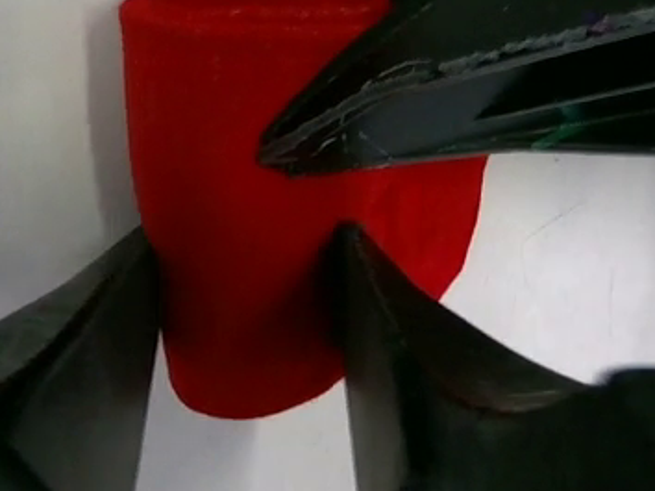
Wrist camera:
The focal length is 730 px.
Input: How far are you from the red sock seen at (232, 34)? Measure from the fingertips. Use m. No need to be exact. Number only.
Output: 0.05
